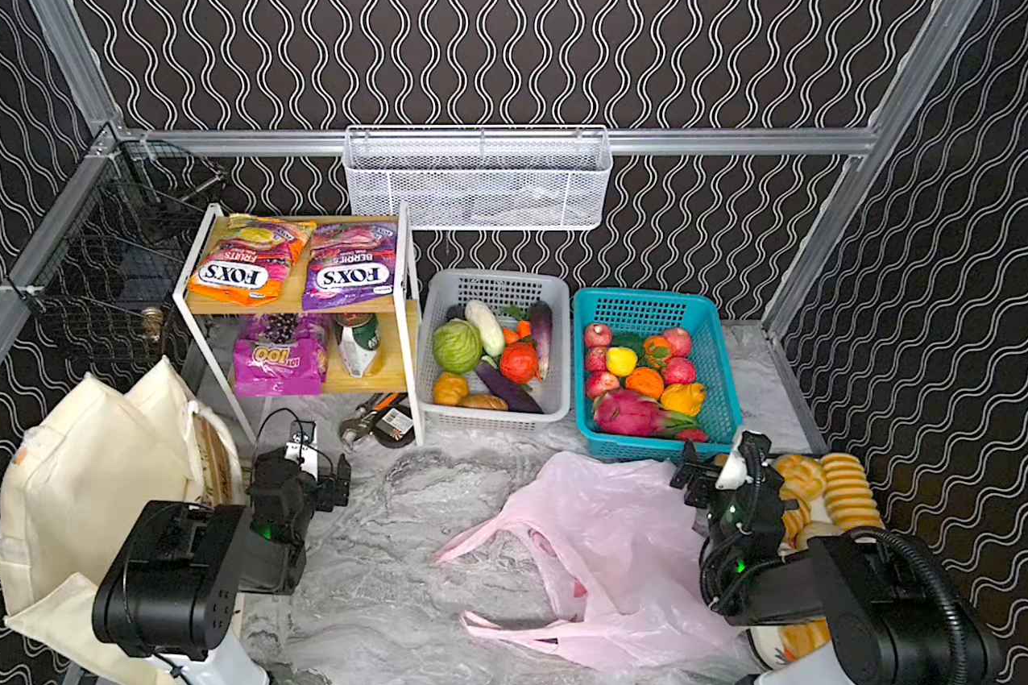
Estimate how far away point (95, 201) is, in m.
0.846
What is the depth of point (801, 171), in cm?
100.9
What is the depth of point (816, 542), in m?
0.530
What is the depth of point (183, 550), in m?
0.549
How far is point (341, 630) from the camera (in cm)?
85.3
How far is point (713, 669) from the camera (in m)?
0.820
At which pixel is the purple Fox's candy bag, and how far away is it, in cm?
(347, 262), 79.6 cm
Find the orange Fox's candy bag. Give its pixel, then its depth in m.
(248, 264), 0.794 m
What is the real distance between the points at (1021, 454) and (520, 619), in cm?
64.0
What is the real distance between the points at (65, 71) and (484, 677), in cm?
102.5
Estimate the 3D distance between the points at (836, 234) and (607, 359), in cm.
45.7
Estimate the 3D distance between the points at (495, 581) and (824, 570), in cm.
47.7
